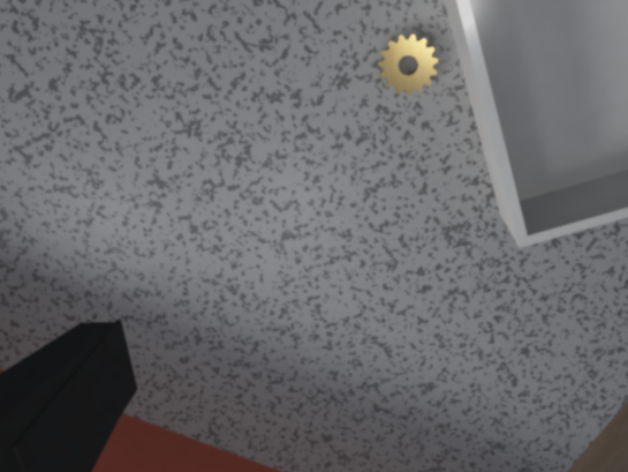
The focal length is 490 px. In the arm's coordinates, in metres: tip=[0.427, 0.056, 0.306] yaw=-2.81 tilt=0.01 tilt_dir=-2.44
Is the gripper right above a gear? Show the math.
Gear: pixel (417, 74)
Going straight down, the gripper lands at: (383, 96)
Offset right in the image ~ 0.026 m
Offset up in the image ~ 0.017 m
Image right, in the arm's axes = (cos(yaw), sin(yaw)) = (cos(-2.81), sin(-2.81)) = (-0.946, -0.326)
Image up, in the arm's axes = (-sin(yaw), cos(yaw)) = (0.326, -0.946)
Move = offset right * image right + offset up * image up = 0.026 * (-0.946, -0.326) + 0.017 * (0.326, -0.946) = (-0.019, -0.025) m
Goal = tip + move = (0.427, 0.056) + (-0.019, -0.025) = (0.408, 0.031) m
Length of the move = sqrt((-0.019)**2 + (-0.025)**2) = 0.031 m
Lined up (within 0.02 m)? 0.031 >= 0.02, so no
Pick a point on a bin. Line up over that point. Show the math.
Bin: pixel (620, 31)
Going straight down, the gripper lands at: (383, 96)
Offset right in the image ~ 0.172 m
Offset up in the image ~ 0.043 m
Image right, in the arm's axes = (cos(yaw), sin(yaw)) = (cos(-2.81), sin(-2.81)) = (-0.946, -0.326)
Image up, in the arm's axes = (-sin(yaw), cos(yaw)) = (0.326, -0.946)
Move = offset right * image right + offset up * image up = 0.172 * (-0.946, -0.326) + 0.043 * (0.326, -0.946) = (-0.149, -0.097) m
Goal = tip + move = (0.427, 0.056) + (-0.149, -0.097) = (0.278, -0.041) m
Length of the move = sqrt((-0.149)**2 + (-0.097)**2) = 0.178 m
Lined up before moving (within 0.02 m)? 0.178 >= 0.02, so no
